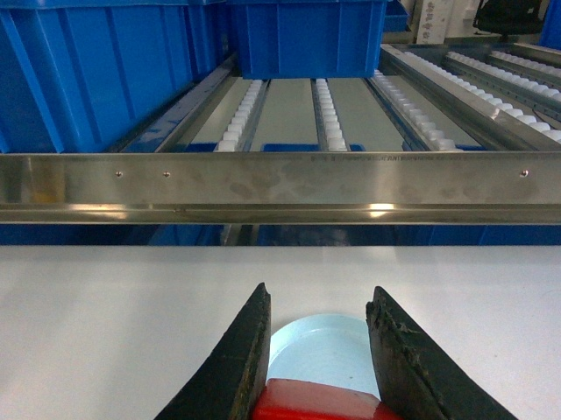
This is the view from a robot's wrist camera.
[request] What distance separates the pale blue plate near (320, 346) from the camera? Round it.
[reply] The camera is separated from the pale blue plate near (320, 346) by 40 cm.
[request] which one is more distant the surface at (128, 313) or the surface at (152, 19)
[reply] When the surface at (128, 313) and the surface at (152, 19) are compared by camera distance, the farther is the surface at (152, 19).
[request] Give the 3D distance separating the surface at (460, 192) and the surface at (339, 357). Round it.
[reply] The real-world distance between the surface at (460, 192) and the surface at (339, 357) is approximately 24 cm.
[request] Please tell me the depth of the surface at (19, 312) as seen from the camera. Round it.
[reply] The depth of the surface at (19, 312) is 44 cm.
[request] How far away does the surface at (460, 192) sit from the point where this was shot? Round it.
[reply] The camera sees the surface at (460, 192) at a depth of 41 cm.
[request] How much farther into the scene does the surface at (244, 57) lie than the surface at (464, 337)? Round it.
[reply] Relative to the camera, the surface at (244, 57) is deeper than the surface at (464, 337) by 38 cm.
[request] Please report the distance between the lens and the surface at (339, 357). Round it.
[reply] The surface at (339, 357) lies at roughly 39 cm from the camera.
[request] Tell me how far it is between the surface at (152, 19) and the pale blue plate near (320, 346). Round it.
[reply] The Euclidean distance from the surface at (152, 19) to the pale blue plate near (320, 346) measures 55 cm.
